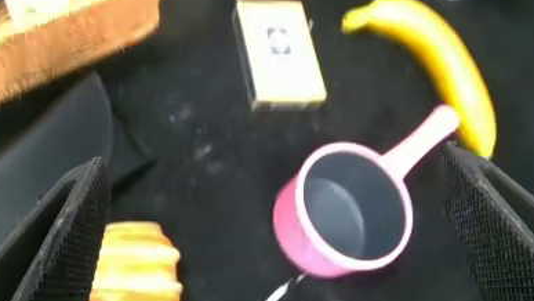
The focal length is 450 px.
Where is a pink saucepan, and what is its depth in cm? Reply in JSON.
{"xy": [342, 210], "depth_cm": 35.3}
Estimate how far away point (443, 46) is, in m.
0.414
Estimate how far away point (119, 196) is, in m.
0.306
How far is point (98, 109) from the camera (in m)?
0.288
